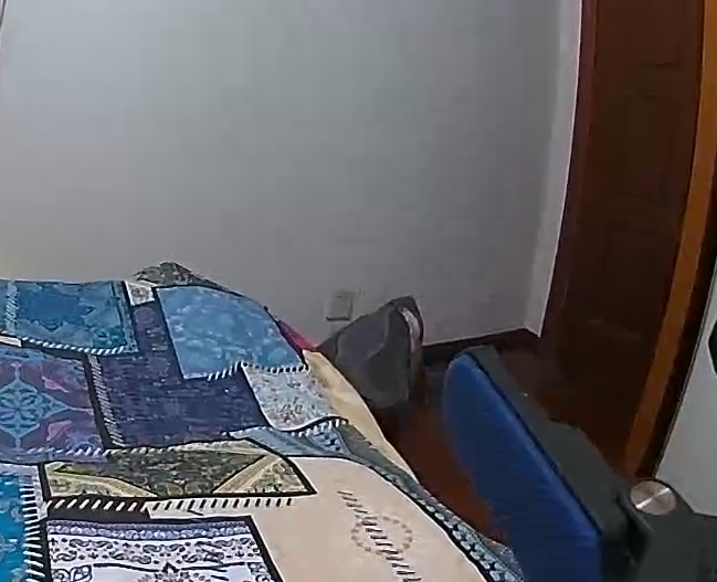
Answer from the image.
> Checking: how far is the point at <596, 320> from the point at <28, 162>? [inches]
71.2 inches
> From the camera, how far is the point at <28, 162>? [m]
1.464 metres
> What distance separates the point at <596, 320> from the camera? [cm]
220.8 centimetres
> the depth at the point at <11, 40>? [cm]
134.7 centimetres
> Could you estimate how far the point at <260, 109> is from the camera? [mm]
1732 millimetres
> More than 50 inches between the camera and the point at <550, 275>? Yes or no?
yes
